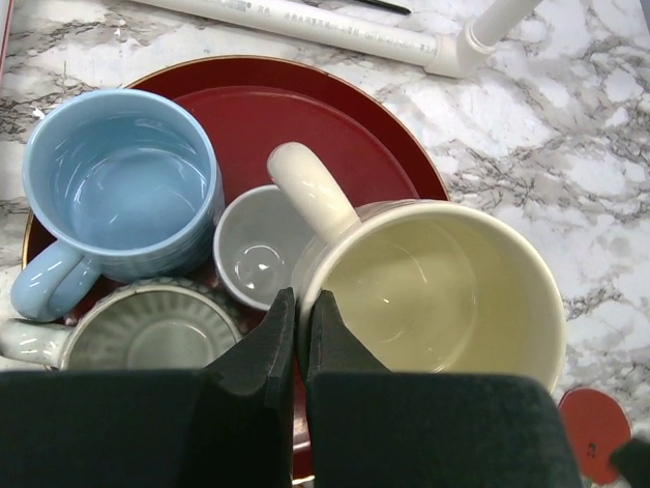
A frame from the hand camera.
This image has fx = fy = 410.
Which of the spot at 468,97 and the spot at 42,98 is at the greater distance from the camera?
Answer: spot at 468,97
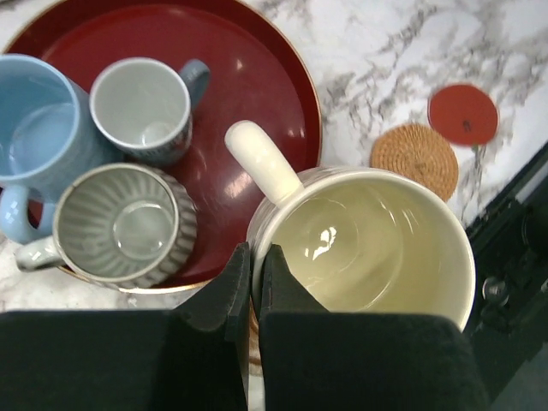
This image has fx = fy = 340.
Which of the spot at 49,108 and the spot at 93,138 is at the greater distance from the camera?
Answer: spot at 49,108
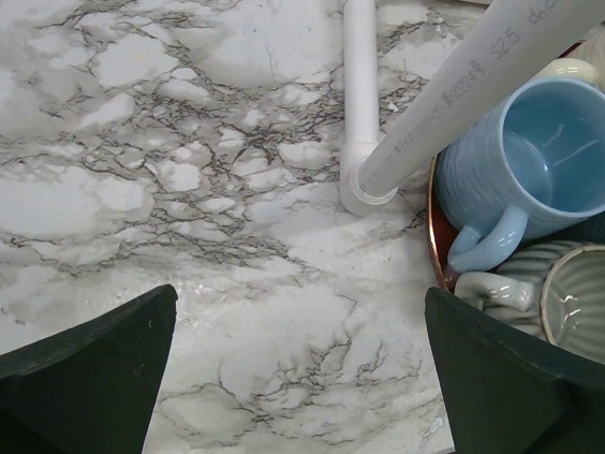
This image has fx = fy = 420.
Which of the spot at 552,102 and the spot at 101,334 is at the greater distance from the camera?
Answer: spot at 552,102
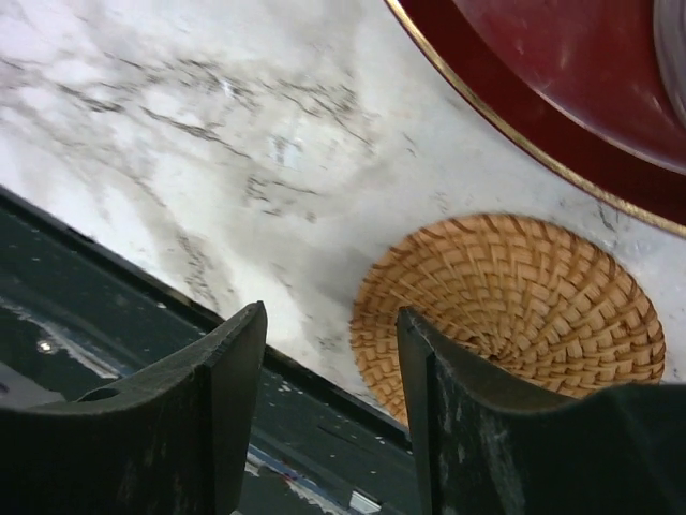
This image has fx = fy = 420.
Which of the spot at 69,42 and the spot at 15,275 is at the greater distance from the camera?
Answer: spot at 15,275
